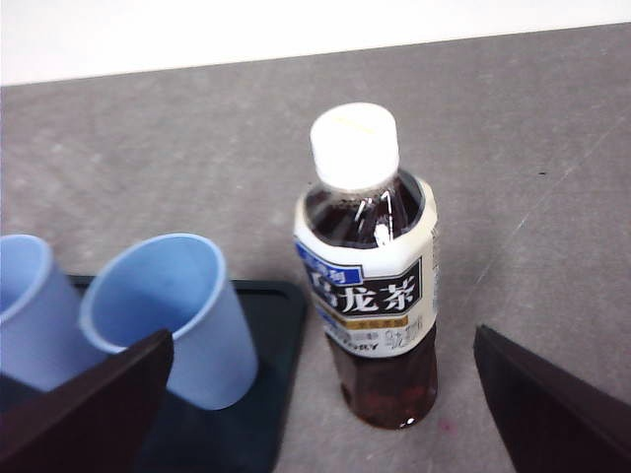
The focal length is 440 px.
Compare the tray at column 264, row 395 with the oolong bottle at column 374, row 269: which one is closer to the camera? Comparing the tray at column 264, row 395 with the oolong bottle at column 374, row 269, the nearer to the camera is the oolong bottle.
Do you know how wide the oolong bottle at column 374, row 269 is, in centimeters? To grasp the oolong bottle at column 374, row 269, the gripper must open about 5.5 cm.
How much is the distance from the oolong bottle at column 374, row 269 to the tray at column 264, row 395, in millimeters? The distance separating the oolong bottle at column 374, row 269 and the tray at column 264, row 395 is roughly 180 mm.
